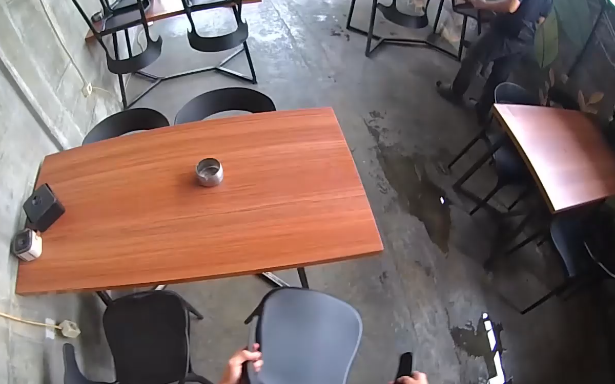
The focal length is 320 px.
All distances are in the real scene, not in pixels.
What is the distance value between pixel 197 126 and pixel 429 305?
4.708 feet

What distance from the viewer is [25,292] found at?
690mm

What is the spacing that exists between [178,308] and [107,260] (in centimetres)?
32.9

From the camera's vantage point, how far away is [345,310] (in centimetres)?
95.5

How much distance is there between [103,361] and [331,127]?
4.796ft

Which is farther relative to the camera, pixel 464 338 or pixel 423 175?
pixel 423 175

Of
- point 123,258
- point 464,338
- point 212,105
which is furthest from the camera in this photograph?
point 464,338

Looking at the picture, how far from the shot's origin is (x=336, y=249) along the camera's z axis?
87.1cm

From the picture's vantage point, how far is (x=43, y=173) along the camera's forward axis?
3.145ft

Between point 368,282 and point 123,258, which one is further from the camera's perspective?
point 368,282

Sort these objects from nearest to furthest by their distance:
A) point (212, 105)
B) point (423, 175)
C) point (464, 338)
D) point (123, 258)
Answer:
point (123, 258) < point (212, 105) < point (464, 338) < point (423, 175)

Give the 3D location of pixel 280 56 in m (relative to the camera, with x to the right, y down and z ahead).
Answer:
(-0.196, -1.196, 2.586)

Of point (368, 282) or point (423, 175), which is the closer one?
point (368, 282)

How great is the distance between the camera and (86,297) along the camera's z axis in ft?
3.586

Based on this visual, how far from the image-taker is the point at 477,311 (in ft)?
5.101

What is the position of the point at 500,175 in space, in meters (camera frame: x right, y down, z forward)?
(1.138, -0.126, 1.591)

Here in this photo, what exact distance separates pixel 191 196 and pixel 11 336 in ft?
2.560

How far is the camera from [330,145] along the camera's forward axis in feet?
3.497

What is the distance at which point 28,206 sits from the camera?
754mm

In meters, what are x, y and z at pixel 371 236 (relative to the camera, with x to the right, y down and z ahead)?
(0.185, 0.124, 0.891)

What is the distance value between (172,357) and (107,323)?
0.945 ft

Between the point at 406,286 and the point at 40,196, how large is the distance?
5.660 ft

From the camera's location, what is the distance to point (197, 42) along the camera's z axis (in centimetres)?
184.8
